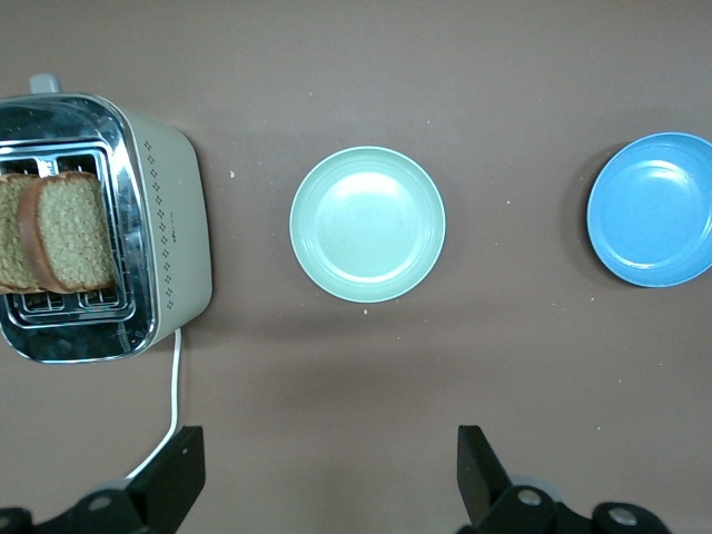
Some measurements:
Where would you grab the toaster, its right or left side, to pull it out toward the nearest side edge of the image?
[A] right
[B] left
B
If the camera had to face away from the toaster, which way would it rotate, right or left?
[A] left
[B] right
B
